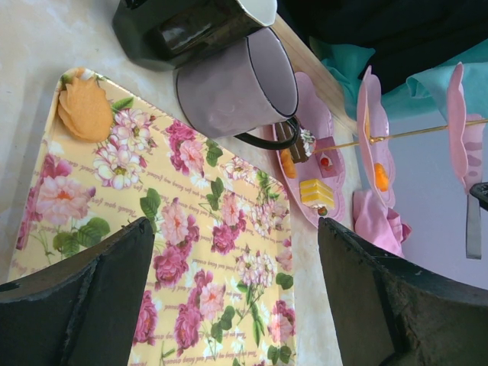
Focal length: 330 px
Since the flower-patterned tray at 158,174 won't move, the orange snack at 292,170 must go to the left in the image to meet it.
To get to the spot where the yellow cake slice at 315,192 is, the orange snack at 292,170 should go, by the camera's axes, 37 mm right, 29 mm down and 24 mm forward.
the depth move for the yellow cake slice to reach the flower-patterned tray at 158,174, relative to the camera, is closer
